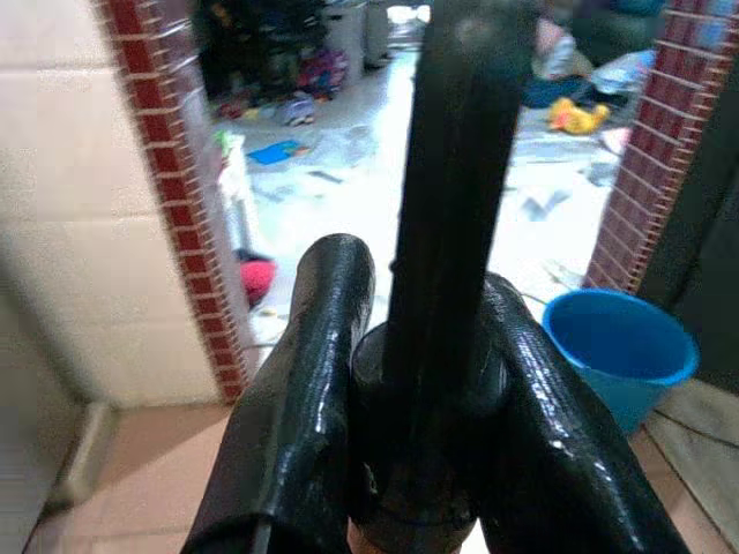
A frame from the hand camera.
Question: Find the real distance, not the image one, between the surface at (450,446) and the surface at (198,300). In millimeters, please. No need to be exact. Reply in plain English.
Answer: I get 869 millimeters.

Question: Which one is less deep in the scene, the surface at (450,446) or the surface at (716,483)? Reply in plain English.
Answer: I'd say the surface at (450,446).

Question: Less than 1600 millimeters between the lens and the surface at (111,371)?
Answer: Yes.

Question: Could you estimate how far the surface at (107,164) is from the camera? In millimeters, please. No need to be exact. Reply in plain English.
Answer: I'd estimate 707 millimeters.

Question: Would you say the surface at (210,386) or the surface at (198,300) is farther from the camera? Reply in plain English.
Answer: The surface at (210,386) sits farther back.

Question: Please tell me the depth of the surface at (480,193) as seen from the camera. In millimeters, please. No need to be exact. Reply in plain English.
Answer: About 63 millimeters.

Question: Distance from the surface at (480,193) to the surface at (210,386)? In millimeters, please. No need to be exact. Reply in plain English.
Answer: Estimated: 1044 millimeters.

